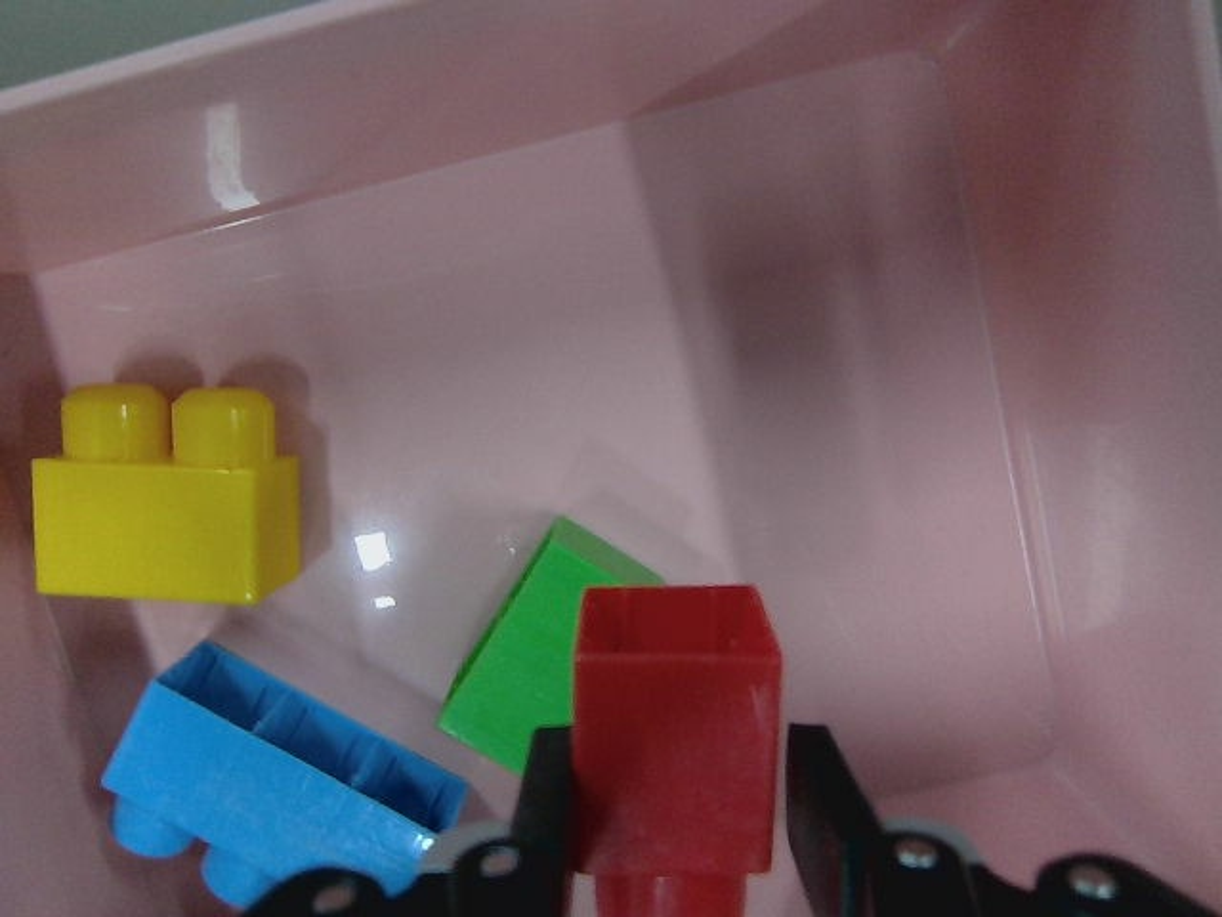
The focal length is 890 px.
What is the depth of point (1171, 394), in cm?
18.8
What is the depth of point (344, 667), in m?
0.281
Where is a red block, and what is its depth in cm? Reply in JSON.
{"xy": [676, 688], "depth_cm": 13.1}
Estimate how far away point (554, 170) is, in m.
0.257
